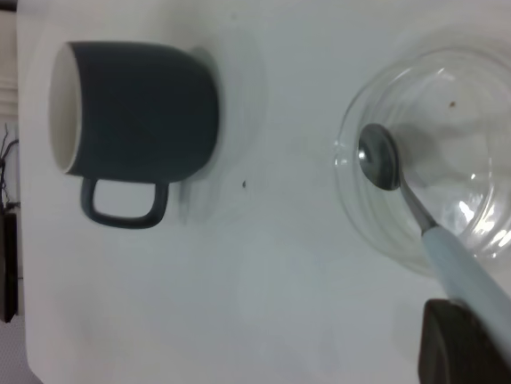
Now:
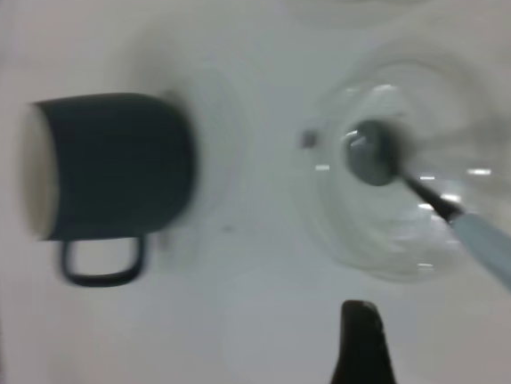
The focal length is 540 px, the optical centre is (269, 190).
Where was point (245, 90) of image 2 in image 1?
[271, 48]
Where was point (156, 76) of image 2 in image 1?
[188, 31]
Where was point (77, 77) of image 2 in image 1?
[114, 29]
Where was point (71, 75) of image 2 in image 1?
[108, 26]
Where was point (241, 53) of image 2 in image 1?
[271, 11]
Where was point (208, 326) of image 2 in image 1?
[217, 275]
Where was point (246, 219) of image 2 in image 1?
[261, 175]
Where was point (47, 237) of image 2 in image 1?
[72, 174]
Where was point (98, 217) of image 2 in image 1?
[121, 160]
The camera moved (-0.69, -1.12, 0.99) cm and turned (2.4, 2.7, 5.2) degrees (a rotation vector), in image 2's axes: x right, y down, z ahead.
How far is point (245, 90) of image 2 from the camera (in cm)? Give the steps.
Same point in image 1: (271, 48)
Lens distortion: small
Without the rotation = (271, 48) rotated by (-2.4, -2.7, -5.2) degrees = (234, 73)
Shift in y = 73 − 90 = -17 px
Pixels from centre = 73 − 190 = -117 px
Depth = (focal length × move down − pixels from centre × move ahead) / shift = (540 × (-1.12) − (-117) × 0.99) / (-17) = (-604.8 − (-115.83)) / (-17) = -488.97 / (-17) = 28.8 cm
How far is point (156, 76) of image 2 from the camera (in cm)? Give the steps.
Same point in image 1: (188, 31)
Lens distortion: small
Without the rotation = (188, 31) rotated by (-2.4, -2.7, -5.2) degrees = (150, 63)
Shift in y = 63 − 76 = -13 px
Pixels from centre = 63 − 190 = -127 px
Depth = (focal length × move down − pixels from centre × move ahead) / shift = (540 × (-1.12) − (-127) × 0.99) / (-13) = (-604.8 − (-125.73)) / (-13) = -479.07 / (-13) = 36.9 cm
